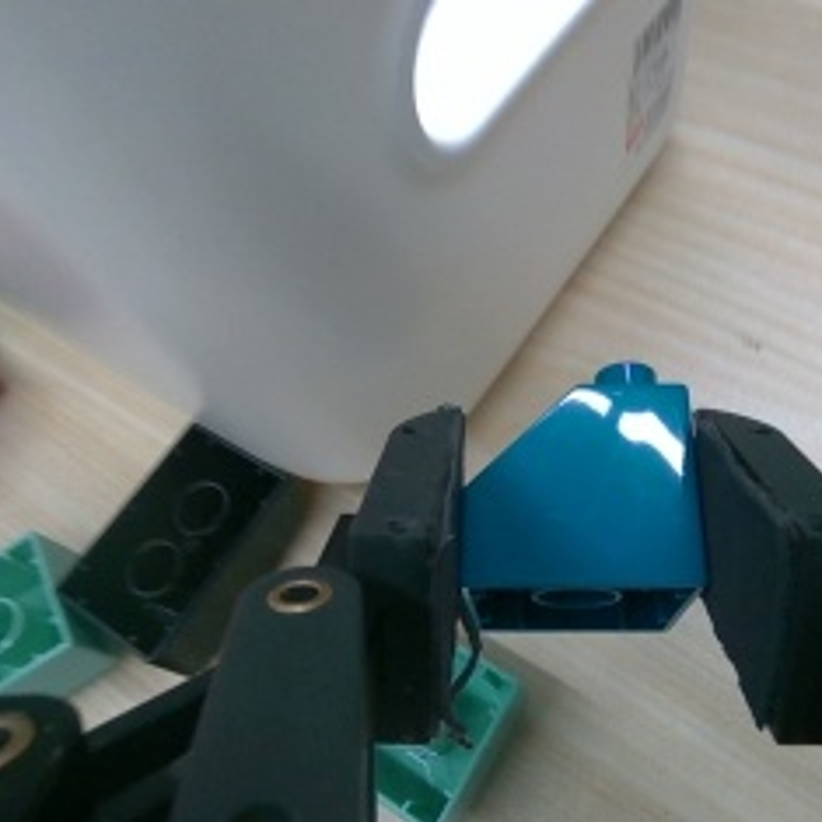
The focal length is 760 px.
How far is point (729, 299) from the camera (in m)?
0.207
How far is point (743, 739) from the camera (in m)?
0.157
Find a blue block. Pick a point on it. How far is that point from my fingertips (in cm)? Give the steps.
Where the fingertips would meet: pixel (573, 463), depth ≈ 11.2 cm
Blue block: pixel (582, 536), depth ≈ 9.8 cm
Ahead = object depth - fingertip depth = 9.8 - 11.2 = -1.4 cm
Right of the fingertips ≈ 0.0 cm
Down from the fingertips ≈ 0.9 cm
Distance = √(ahead² + right² + down²) = √((-1.4)² + 0.0² + 0.9²) = 1.7 cm
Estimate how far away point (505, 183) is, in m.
0.143
